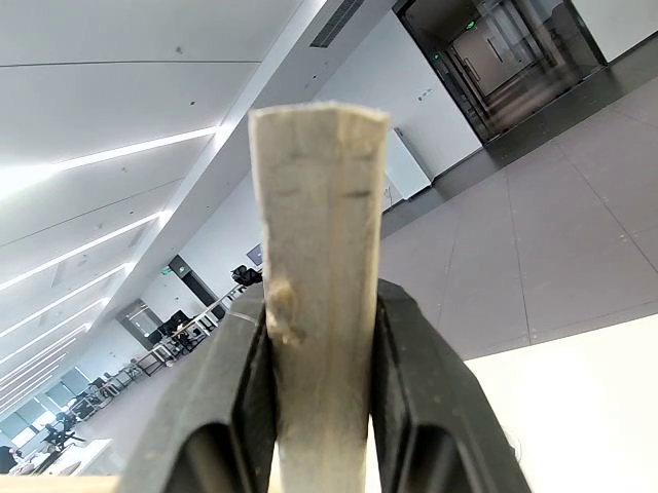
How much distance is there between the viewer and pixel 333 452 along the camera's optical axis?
0.259 feet

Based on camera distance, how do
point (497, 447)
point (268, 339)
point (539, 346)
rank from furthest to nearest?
point (539, 346) → point (268, 339) → point (497, 447)

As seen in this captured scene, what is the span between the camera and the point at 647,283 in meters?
1.20

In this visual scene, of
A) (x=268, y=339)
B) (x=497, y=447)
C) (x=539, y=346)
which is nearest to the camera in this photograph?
(x=497, y=447)

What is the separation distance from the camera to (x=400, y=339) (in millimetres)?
66

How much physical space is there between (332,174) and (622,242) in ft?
6.41

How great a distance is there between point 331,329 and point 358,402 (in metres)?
0.02

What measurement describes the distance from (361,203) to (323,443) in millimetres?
59

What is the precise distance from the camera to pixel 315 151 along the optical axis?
2.33 inches

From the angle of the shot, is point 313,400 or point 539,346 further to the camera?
point 539,346

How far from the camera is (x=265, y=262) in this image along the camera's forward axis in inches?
2.57

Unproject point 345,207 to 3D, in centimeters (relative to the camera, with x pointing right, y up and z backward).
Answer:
(0.4, 1.1, -6.2)

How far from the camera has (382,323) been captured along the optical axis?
0.232 ft

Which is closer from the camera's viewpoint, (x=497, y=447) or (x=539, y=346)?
(x=497, y=447)

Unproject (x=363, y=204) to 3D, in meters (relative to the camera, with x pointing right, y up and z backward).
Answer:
(0.007, 0.012, -0.062)

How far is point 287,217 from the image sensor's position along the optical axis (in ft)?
0.20

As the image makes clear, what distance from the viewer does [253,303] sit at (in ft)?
0.25

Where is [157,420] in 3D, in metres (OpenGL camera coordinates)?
(-0.029, -0.027, -0.054)

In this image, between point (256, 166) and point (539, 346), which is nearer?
point (256, 166)

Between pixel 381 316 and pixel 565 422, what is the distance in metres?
0.33

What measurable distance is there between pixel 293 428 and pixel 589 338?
0.40 meters

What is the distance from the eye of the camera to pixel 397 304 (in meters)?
0.07
